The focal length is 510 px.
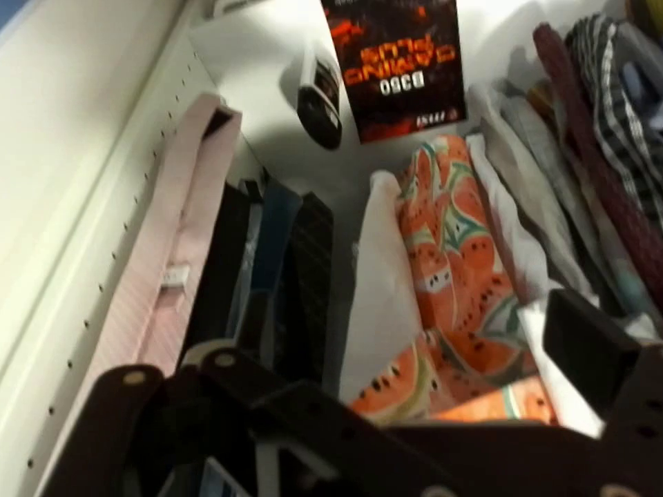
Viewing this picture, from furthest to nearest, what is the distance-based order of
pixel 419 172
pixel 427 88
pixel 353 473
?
pixel 427 88 > pixel 419 172 > pixel 353 473

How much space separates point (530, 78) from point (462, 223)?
0.274 m

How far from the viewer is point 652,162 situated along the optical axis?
0.339 metres

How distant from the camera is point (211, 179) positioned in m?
0.384

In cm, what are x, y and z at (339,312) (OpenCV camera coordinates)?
(1.0, 8.7, 69.1)

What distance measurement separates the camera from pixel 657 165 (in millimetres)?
337

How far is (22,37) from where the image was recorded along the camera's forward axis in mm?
373

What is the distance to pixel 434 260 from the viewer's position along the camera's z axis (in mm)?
494

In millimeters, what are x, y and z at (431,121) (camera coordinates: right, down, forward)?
(130, -166, 665)

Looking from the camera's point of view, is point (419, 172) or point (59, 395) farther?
point (419, 172)

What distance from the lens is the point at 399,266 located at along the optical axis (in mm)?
451

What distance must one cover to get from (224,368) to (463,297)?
0.355 m

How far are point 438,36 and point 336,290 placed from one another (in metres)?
0.348

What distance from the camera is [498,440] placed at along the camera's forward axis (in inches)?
3.68

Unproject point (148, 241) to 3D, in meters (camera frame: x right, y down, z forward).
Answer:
(-0.128, -0.005, 0.348)

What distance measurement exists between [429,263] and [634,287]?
19.6 cm

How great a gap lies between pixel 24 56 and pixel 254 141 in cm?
34.6

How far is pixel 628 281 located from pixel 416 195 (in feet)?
0.839

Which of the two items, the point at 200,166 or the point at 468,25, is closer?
the point at 200,166

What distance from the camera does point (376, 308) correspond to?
1.393 ft

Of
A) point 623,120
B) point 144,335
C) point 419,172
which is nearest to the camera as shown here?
point 144,335

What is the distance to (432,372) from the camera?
0.294 meters

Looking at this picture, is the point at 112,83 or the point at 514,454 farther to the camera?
the point at 112,83
